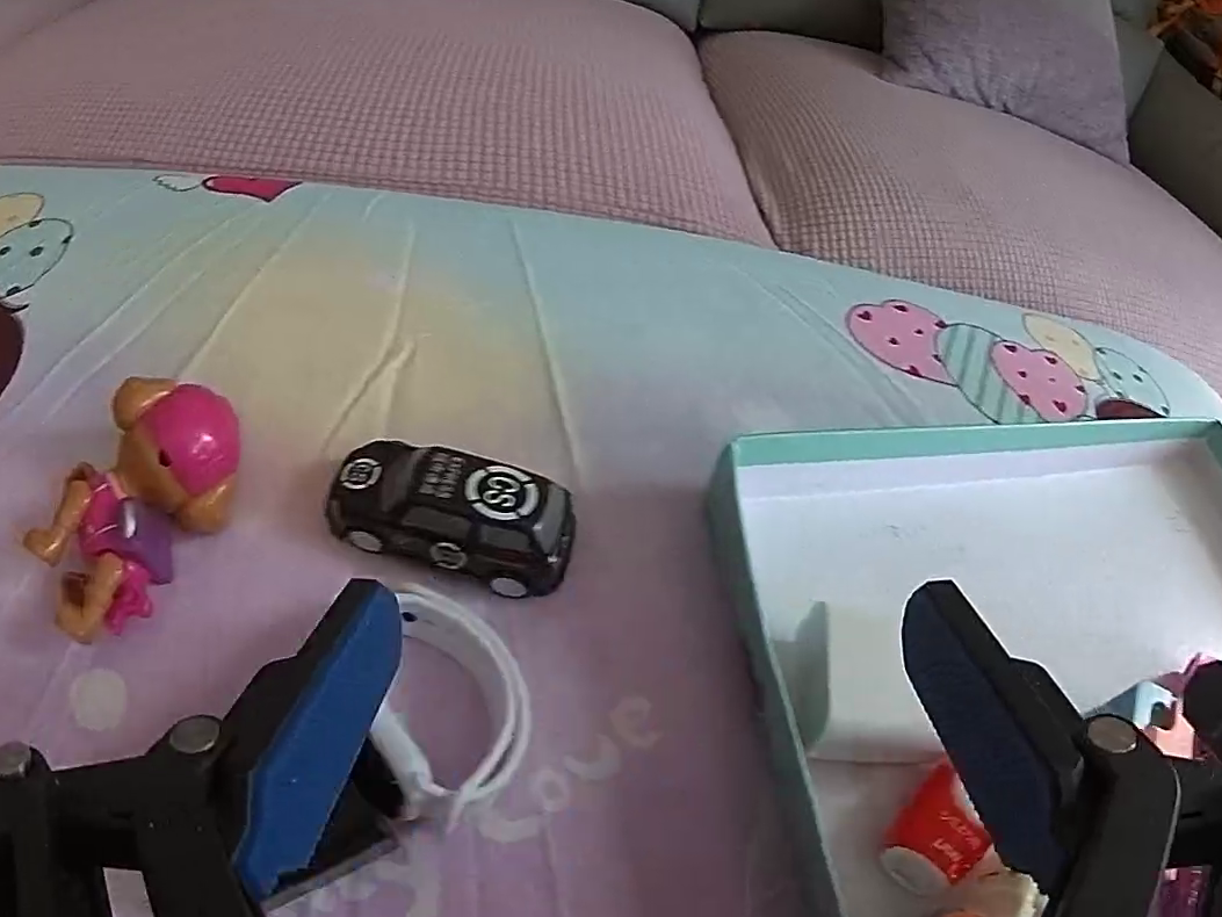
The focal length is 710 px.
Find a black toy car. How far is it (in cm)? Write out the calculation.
Position in the image: (460, 512)
Edges: (436, 565), (472, 455)
Apparent size = √((472 − 436)² + (565 − 455)²) = 116 px
Actual size ≈ 3.2 cm
Depth = focal length × actual size / apparent size = 710 × 3.2 / 116 = 19.6 cm
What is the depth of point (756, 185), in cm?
49.9
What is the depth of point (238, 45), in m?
0.424
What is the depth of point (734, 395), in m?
0.271
